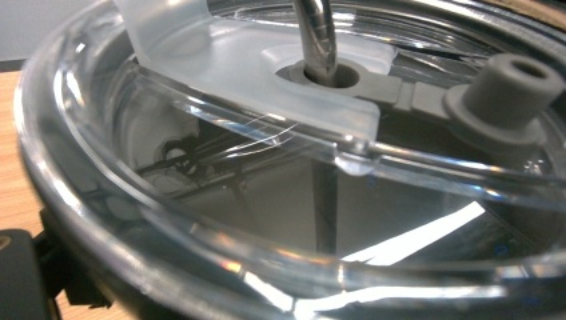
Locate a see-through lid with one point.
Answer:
[267,87]

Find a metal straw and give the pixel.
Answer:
[317, 32]

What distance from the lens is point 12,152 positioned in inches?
10.66

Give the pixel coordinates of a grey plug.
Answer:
(502, 87)

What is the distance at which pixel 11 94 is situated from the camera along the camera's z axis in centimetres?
33.3

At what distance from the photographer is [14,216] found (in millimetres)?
225

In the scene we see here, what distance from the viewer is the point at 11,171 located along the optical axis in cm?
25.6

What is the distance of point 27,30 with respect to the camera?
4.505 ft

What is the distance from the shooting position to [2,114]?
1.008 ft

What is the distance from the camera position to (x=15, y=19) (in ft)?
4.37
